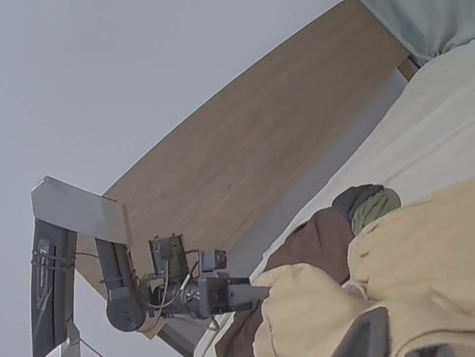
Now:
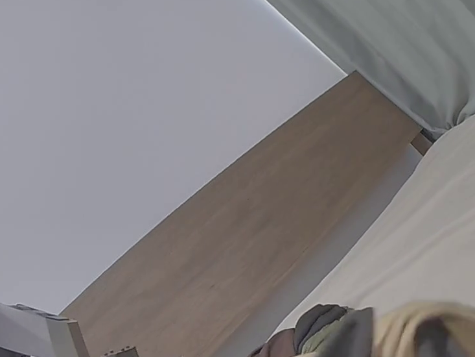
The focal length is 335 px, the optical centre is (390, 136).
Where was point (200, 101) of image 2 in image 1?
[206, 13]
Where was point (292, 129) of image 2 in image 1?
[296, 45]
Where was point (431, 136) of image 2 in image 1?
[417, 62]
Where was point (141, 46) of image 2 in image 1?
out of view
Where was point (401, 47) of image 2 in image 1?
out of view
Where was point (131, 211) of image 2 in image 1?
[143, 119]
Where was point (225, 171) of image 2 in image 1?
[235, 80]
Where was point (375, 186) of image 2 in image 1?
[368, 101]
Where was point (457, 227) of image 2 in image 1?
[473, 121]
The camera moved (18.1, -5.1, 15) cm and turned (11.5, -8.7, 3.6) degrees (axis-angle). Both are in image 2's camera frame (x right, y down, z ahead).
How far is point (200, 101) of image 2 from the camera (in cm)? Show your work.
Same point in image 1: (206, 13)
Lens distortion: too large to triangulate
Depth by eye ≈ 118.1 cm
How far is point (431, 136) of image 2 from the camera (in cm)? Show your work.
Same point in image 1: (417, 62)
Lens distortion: small
Without the rotation = (417, 62) rotated by (-11.5, 8.7, -3.6) degrees = (465, 126)
Parallax in x = 465 - 431 = 34 px
Pixels from centre = 465 - 390 = 75 px
Depth = (focal length × move right - pixels from centre × move ahead) / parallax = (335 × 18.1 - 75 × 15) / 34 = (6063.5 - 1125) / 34 = 4938.5 / 34 = 145.2 cm
